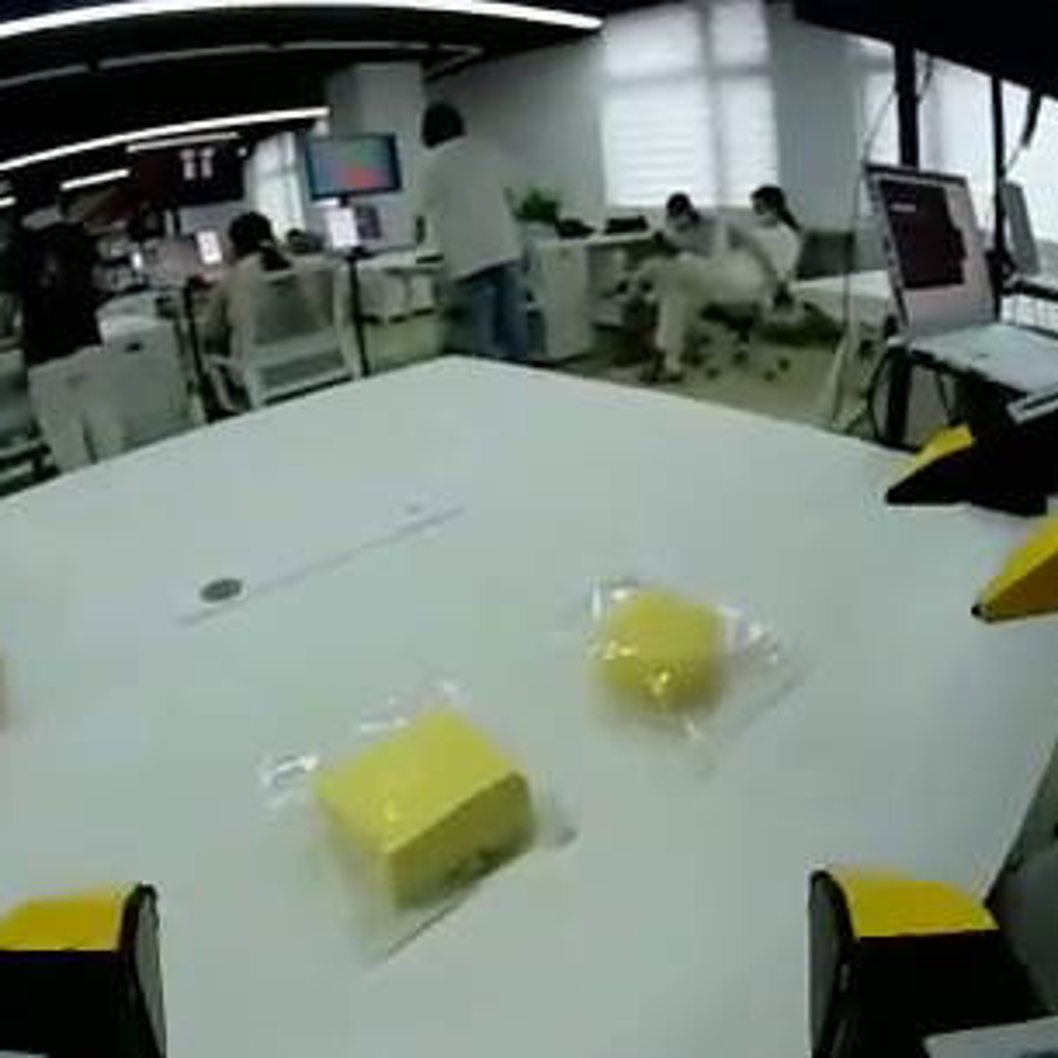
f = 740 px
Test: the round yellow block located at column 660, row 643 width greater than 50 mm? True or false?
true
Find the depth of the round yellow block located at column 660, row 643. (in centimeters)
43.7 cm
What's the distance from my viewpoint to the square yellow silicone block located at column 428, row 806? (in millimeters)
332 mm
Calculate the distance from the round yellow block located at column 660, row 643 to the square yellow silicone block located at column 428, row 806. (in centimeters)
18.1 cm
